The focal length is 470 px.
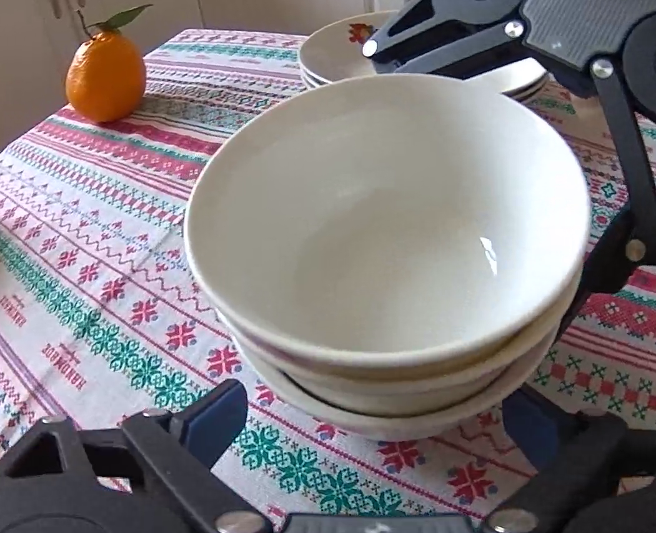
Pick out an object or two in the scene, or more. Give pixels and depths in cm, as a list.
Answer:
- tablecloth [69,257]: 26.4 cm

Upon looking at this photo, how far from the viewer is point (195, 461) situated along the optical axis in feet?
0.265

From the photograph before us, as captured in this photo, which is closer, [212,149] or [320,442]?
[320,442]

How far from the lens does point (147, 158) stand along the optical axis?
0.327m

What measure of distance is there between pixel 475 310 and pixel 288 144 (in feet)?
0.264

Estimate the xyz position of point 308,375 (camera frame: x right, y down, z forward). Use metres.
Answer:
(-0.004, 0.023, 0.099)

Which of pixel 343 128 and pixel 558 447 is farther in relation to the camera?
pixel 343 128

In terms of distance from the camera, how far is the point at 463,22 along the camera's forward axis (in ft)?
0.548

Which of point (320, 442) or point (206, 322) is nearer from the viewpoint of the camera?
point (320, 442)

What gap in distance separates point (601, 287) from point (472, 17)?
0.116 metres

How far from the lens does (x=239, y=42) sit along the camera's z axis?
47.6 centimetres

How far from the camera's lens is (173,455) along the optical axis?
0.083 meters

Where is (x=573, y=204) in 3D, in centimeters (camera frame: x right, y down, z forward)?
(6.2, -1.6, 10.6)

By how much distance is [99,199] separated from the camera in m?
0.300

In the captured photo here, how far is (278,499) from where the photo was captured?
0.506 feet

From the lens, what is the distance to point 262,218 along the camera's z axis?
0.487 feet

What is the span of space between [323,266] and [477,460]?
90 mm

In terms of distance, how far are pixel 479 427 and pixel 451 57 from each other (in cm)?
14.7
